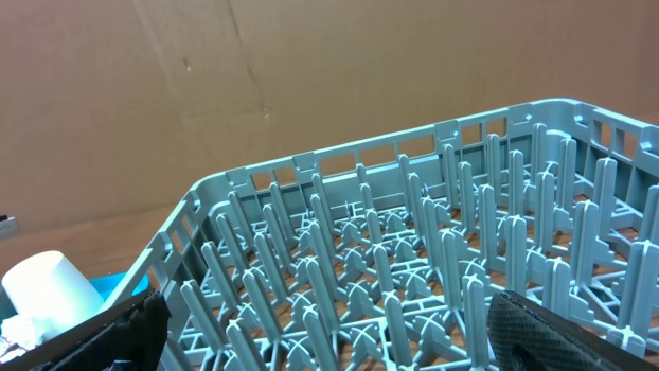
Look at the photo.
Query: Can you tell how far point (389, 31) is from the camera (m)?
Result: 0.524 meters
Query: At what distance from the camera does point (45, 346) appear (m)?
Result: 0.062 meters
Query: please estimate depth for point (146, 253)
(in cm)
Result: 31.5 centimeters
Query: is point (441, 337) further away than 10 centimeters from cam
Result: yes
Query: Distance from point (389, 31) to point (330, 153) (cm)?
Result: 22.9 centimeters
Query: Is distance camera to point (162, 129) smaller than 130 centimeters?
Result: yes
